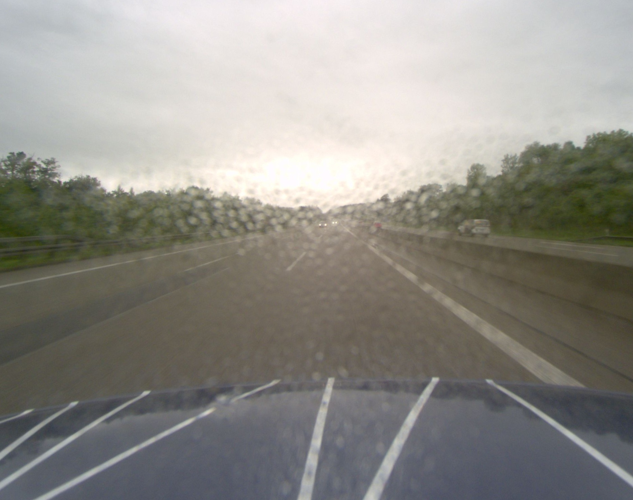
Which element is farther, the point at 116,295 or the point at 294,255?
the point at 294,255

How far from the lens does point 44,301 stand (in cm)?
768

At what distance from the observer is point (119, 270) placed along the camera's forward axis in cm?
1224

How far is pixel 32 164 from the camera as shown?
233 ft

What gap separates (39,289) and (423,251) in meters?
13.7

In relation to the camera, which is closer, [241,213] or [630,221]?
[630,221]

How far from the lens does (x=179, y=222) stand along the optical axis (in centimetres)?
3439

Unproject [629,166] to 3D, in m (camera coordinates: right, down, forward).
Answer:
(36.54, -9.70, 33.30)

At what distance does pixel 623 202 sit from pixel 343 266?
32.1m

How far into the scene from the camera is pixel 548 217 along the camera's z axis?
37141 mm

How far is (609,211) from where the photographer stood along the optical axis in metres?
28.1

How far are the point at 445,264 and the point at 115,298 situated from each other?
9.97 metres

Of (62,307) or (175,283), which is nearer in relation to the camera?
(62,307)

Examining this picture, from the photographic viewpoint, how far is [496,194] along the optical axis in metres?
56.9

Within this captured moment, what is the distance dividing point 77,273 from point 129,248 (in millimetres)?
8713

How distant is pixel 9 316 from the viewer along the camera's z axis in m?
6.38

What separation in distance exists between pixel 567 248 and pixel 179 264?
72.6 feet

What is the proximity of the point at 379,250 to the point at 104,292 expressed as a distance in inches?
455

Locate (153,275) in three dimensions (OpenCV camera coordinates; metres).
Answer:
(-5.45, 0.82, 10.76)

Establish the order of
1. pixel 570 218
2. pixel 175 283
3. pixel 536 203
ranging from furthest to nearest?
pixel 536 203
pixel 570 218
pixel 175 283

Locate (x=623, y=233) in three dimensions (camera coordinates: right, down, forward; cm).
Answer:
(2774, -150, 2638)

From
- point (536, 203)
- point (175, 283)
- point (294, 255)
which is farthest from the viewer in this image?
point (536, 203)

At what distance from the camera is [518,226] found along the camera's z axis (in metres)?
43.1
